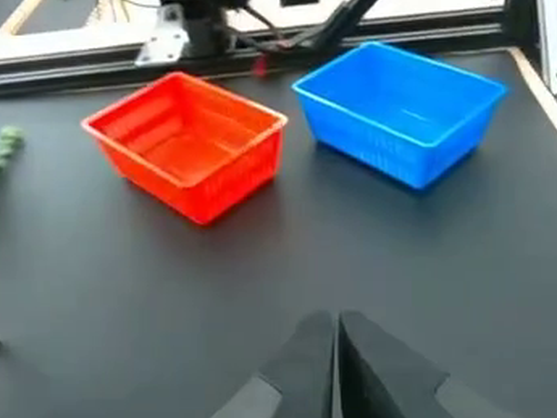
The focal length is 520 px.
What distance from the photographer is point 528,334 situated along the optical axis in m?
0.33

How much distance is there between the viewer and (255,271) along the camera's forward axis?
1.292 ft

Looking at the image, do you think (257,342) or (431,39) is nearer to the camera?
(257,342)

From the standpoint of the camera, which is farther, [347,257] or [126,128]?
[126,128]

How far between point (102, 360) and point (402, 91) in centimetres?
36.8

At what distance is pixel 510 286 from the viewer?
35.7 centimetres

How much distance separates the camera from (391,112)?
52.9 centimetres

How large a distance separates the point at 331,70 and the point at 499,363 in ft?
0.99

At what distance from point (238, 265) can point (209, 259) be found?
2.6 centimetres

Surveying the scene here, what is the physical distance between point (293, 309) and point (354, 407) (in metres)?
0.28

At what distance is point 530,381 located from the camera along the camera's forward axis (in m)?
0.30

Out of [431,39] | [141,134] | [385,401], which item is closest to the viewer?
[385,401]

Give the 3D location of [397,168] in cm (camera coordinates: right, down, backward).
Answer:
(9.9, -3.3, -43.4)

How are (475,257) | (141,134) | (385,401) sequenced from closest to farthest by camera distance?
1. (385,401)
2. (475,257)
3. (141,134)

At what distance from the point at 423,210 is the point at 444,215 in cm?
1.7

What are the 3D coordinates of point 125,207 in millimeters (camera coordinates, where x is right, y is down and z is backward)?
(-136, -1, -466)

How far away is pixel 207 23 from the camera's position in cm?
60.9

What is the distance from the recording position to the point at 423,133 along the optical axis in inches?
19.64

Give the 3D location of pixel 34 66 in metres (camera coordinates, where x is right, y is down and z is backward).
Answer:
(-0.312, -0.181, -0.682)

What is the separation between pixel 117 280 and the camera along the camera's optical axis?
403 mm

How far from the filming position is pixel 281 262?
1.305 feet

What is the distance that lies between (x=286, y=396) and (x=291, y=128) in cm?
47.2

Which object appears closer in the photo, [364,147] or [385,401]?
[385,401]
